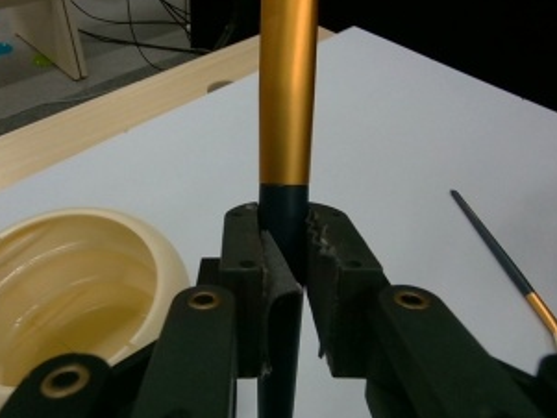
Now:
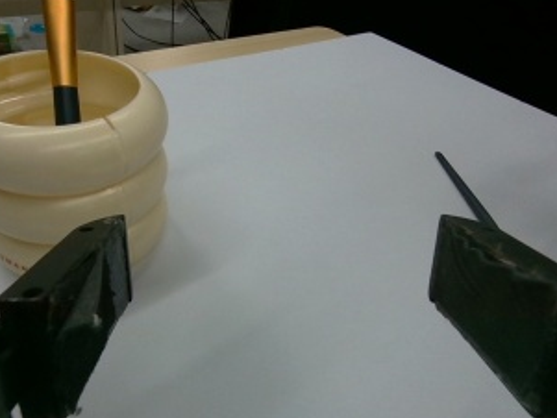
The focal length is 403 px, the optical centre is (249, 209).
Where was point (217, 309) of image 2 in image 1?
out of view
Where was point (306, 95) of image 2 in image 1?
hidden
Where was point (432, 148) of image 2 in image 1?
[446, 186]
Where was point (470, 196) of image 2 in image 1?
[496, 246]
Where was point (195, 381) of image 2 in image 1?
out of view
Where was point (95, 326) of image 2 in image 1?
on the gripper
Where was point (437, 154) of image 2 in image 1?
[453, 193]
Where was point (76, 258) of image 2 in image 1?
on the gripper
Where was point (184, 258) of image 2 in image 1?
hidden
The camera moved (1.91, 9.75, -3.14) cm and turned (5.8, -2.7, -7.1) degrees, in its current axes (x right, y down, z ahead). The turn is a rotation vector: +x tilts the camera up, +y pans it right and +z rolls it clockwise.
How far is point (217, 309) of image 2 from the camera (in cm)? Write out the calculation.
Match in image 1: out of view, so can't triangulate
Depth by eye: about 22.5 cm
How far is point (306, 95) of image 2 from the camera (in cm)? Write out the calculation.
Match in image 1: hidden, so can't triangulate
Depth by eye: about 44.6 cm
